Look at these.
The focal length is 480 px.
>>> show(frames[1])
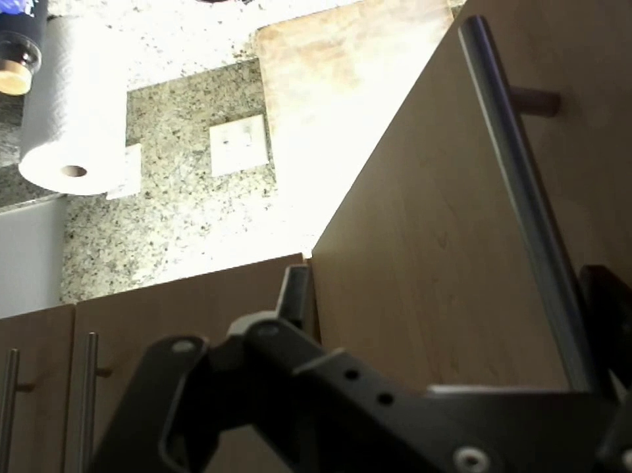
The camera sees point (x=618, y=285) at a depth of 13.5 centimetres.
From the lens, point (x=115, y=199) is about 100.7 centimetres away.
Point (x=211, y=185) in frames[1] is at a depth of 96.5 centimetres.
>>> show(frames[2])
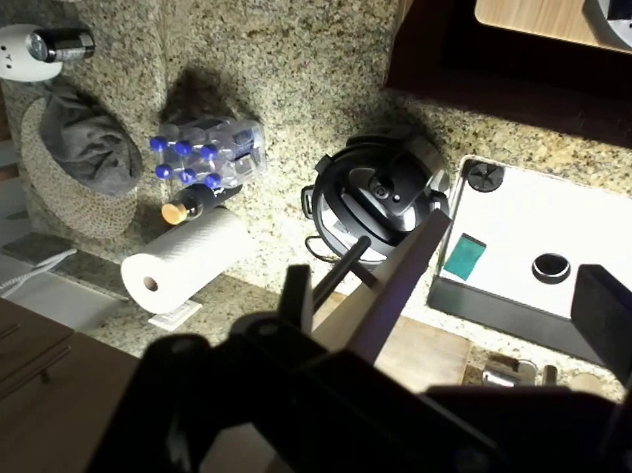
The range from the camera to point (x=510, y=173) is 108.7 centimetres.
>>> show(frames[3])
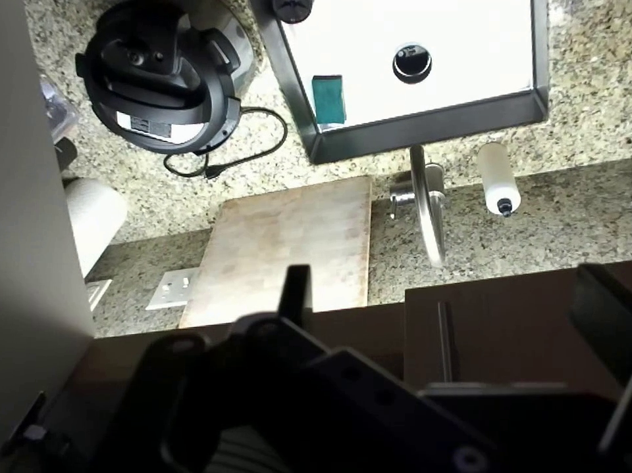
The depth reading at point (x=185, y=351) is 10.8 centimetres.
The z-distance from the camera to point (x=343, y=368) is 9.4 centimetres.
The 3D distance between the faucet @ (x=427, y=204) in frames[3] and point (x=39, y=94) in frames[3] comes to 51.2 centimetres.
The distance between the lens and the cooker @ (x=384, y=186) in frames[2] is 79.5 centimetres.
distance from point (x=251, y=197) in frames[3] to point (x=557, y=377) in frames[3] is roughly 92.5 centimetres
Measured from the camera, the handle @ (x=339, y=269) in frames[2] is 35.8 centimetres away.
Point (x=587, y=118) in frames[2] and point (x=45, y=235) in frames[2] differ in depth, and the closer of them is point (x=587, y=118) in frames[2].
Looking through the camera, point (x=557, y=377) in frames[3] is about 36.7 centimetres away.
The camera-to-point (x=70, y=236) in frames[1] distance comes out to 100.3 centimetres.
